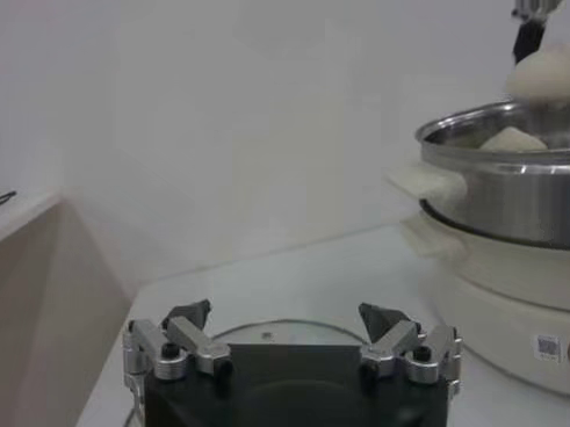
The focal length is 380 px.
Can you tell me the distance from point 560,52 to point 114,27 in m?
0.578

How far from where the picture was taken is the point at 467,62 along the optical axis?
0.645m

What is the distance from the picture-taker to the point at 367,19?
607mm

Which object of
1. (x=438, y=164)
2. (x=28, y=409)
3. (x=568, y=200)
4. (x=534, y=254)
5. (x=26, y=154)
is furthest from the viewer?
(x=28, y=409)

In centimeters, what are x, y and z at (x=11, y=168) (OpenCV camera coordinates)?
(-46.6, -7.6, 62.7)

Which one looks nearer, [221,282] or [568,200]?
[568,200]

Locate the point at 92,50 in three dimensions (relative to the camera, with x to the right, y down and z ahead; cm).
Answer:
(-30.1, -25.4, 58.1)

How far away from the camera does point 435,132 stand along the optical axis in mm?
449

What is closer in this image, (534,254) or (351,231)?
(534,254)

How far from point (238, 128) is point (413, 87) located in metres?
0.303

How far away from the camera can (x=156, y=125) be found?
2.057ft

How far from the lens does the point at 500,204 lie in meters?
0.308

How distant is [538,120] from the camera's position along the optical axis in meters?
0.459

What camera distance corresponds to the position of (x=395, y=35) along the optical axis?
2.032 feet

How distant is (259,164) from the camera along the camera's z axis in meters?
0.664

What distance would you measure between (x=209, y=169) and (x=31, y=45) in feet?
1.082

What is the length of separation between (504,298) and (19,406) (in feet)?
3.078

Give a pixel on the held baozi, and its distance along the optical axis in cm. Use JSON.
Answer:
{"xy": [554, 73], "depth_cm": 37.1}
